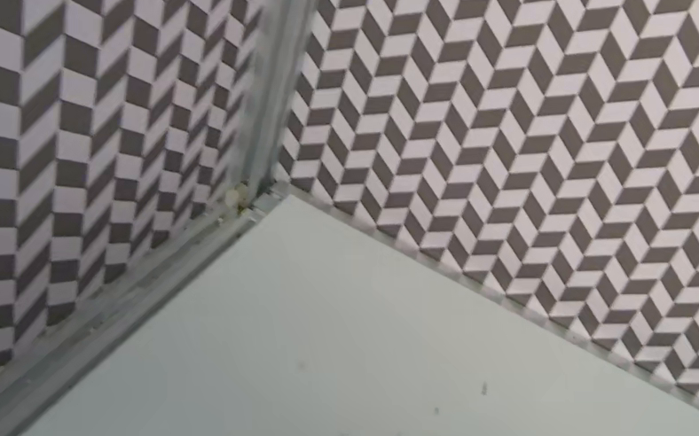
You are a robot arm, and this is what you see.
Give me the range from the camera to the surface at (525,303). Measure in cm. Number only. 58.8
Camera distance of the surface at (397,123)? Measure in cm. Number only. 55.9
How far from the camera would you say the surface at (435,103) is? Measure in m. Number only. 0.533
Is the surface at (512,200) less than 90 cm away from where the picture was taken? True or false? true
